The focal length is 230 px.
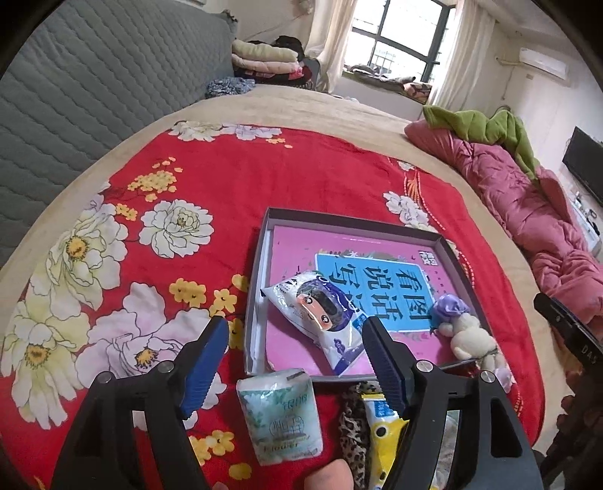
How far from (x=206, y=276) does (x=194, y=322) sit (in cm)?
5.6

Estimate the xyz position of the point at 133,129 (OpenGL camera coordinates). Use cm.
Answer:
(-48.9, 38.4, -48.6)

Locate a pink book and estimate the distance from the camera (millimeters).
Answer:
[294, 248], 306 millimeters

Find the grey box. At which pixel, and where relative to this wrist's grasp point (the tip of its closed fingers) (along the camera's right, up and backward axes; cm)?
(260,264), offset (-4.3, 2.8, -13.5)

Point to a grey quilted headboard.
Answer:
(94,86)

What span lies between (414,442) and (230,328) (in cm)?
19.7

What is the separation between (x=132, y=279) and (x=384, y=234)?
356 mm

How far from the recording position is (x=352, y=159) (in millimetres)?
519

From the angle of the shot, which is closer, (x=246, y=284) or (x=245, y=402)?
(x=245, y=402)

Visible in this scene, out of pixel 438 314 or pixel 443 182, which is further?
pixel 443 182

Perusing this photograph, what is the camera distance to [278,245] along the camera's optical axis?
303 mm

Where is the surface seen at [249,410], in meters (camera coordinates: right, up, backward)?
(-0.032, -0.101, -0.128)

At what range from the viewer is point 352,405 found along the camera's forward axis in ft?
0.542

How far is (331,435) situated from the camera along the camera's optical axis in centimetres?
15.8

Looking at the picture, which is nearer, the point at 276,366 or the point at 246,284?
the point at 276,366

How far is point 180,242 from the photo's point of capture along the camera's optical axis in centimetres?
26.4

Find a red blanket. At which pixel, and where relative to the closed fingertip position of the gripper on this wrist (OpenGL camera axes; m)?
(264, 188), offset (-0.056, 0.152, -0.245)

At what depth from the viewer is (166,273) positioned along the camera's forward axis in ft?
0.754

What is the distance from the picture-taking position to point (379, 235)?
34.9cm

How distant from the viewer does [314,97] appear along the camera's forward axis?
114.8 cm

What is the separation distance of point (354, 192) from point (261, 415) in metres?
0.395
